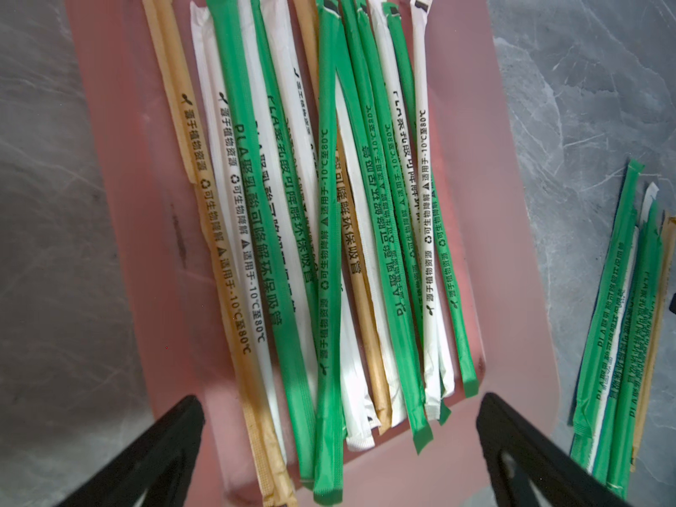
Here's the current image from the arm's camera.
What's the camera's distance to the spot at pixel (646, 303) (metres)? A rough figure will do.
0.26 m
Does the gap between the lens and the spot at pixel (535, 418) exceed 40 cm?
no
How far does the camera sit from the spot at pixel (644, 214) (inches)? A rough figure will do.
11 in
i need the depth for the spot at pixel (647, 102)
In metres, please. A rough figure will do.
0.29 m
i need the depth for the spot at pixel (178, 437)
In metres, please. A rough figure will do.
0.08 m
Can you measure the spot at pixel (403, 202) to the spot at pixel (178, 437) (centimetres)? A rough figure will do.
14 cm
